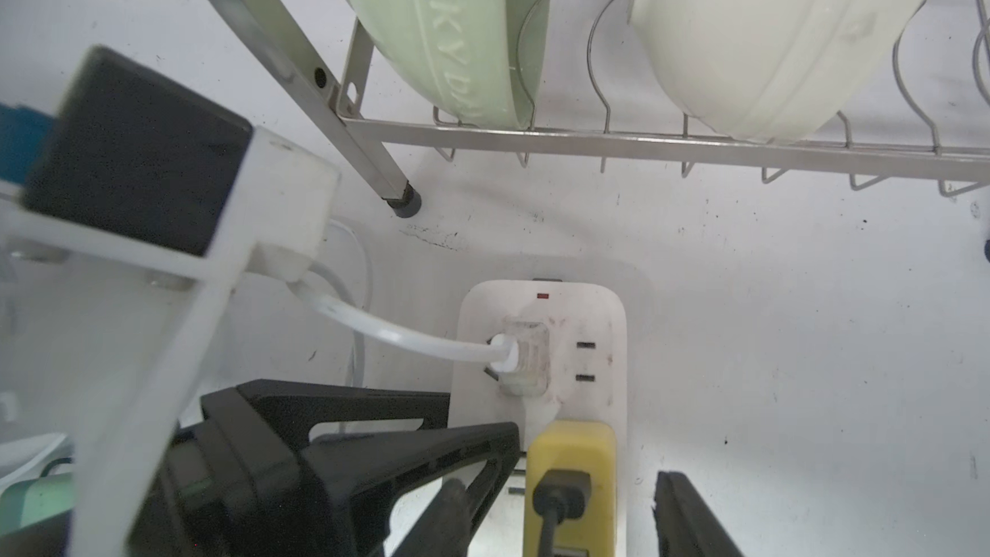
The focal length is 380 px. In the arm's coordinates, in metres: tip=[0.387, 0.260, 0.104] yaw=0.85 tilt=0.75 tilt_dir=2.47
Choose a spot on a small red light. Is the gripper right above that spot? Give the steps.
Small red light: at (542, 296)
Where the gripper would land: (539, 459)
Offset right in the picture ≈ 0.003 m
Offset up in the picture ≈ 0.061 m
Picture right, in the arm's axes = (cos(yaw), sin(yaw)) = (cos(0.85), sin(0.85)) = (0.660, 0.751)
Picture up, in the arm's axes = (-sin(yaw), cos(yaw)) = (-0.751, 0.660)
Move = offset right × picture right + offset up × picture up = 0.003 × (0.660, 0.751) + 0.061 × (-0.751, 0.660) = (-0.044, 0.043) m
Goal = tip + move = (0.387, 0.260) + (-0.044, 0.043) = (0.343, 0.303) m
Distance to move = √((-0.044)² + 0.043²) = 0.062 m
Lined up (within 0.02 m)? 0.062 ≥ 0.02, so no
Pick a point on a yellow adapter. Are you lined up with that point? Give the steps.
Yellow adapter: at (588, 450)
Where the gripper would land: (539, 459)
Offset right in the picture ≈ 0.016 m
Offset up in the picture ≈ 0.002 m
Picture right, in the arm's axes = (cos(yaw), sin(yaw)) = (cos(0.85), sin(0.85)) = (0.660, 0.751)
Picture up, in the arm's axes = (-sin(yaw), cos(yaw)) = (-0.751, 0.660)
Move = offset right × picture right + offset up × picture up = 0.016 × (0.660, 0.751) + 0.002 × (-0.751, 0.660) = (0.009, 0.013) m
Goal = tip + move = (0.387, 0.260) + (0.009, 0.013) = (0.396, 0.273) m
Distance to move = √(0.009² + 0.013²) = 0.016 m
Lined up (within 0.02 m)? 0.016 < 0.02, so yes
